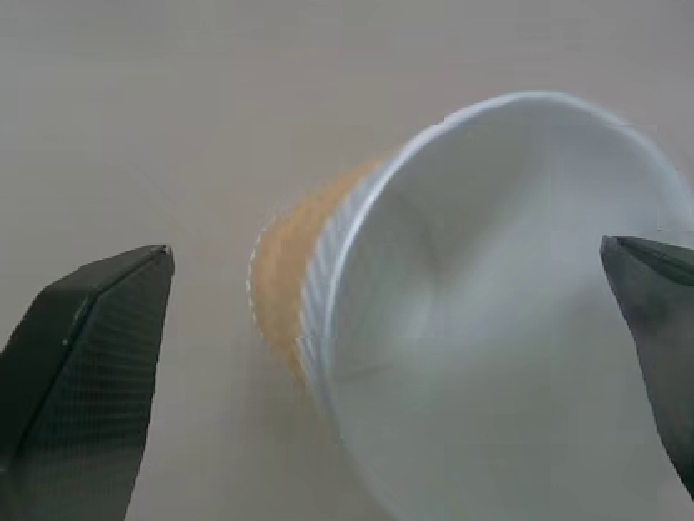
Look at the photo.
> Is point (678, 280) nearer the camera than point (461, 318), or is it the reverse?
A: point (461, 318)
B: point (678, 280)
B
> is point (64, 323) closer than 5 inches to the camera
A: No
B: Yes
B
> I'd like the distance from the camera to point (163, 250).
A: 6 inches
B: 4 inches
B
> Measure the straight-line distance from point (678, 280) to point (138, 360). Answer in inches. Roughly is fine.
3 inches
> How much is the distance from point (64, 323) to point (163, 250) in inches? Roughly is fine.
1 inch
